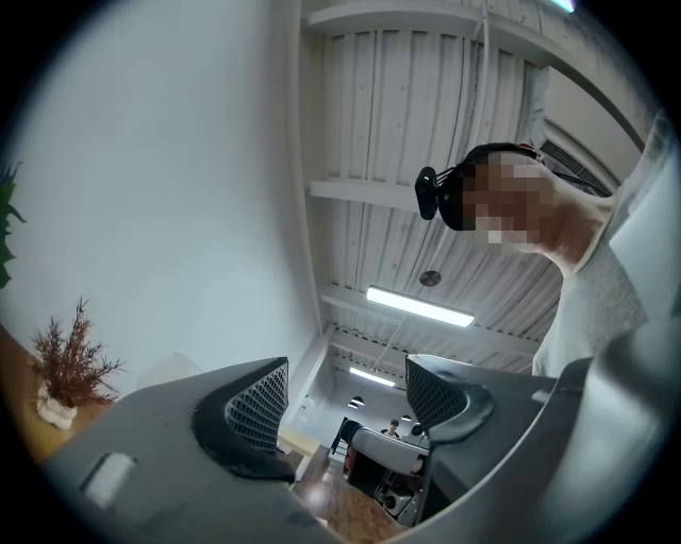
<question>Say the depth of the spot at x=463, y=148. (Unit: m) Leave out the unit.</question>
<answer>0.96</answer>
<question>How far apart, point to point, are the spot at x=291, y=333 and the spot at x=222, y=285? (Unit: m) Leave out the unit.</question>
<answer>1.36</answer>
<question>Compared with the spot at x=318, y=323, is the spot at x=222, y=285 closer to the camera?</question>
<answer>yes</answer>
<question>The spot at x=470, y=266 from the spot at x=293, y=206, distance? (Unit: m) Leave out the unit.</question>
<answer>2.05</answer>
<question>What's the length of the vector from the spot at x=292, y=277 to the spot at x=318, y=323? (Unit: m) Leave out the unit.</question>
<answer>1.37</answer>
